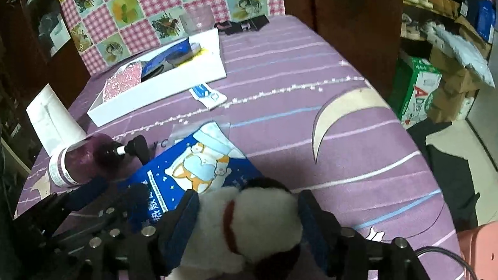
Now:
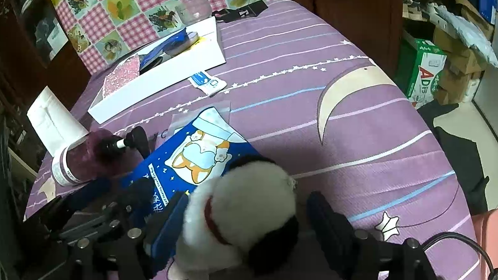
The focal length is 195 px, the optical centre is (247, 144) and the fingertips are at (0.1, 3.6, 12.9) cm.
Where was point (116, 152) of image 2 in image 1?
[116, 157]
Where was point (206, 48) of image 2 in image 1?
[208, 61]
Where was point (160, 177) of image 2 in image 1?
[159, 185]
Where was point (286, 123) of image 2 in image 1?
[283, 141]
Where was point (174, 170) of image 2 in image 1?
[174, 179]
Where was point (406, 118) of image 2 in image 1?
[396, 140]
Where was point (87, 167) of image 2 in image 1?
[85, 170]
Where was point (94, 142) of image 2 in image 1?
[95, 147]
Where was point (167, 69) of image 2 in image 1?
[168, 79]
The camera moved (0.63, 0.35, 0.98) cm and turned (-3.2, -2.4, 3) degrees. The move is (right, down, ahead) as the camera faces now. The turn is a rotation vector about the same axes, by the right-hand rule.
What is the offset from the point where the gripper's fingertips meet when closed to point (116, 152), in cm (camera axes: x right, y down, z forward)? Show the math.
Match in image 1: (116, 157)
Lens distortion: too large to triangulate
Estimated depth ~ 17.8 cm
Right of the camera ~ -14.3 cm
Down from the camera ~ 0.8 cm
Offset = (right, down, depth) - fingertips = (-14.3, 0.8, 17.8) - (0.1, 3.6, 12.9) = (-14.4, -2.8, 4.9) cm
Between the fingers? no
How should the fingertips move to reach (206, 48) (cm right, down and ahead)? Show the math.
Match in image 1: (208, 61)
Lens distortion: too large to triangulate
Estimated depth ~ 24.8 cm
Right of the camera ~ -5.8 cm
Down from the camera ~ -13.5 cm
Offset = (right, down, depth) - fingertips = (-5.8, -13.5, 24.8) - (0.1, 3.6, 12.9) = (-5.9, -17.1, 11.9) cm
Between the fingers? no
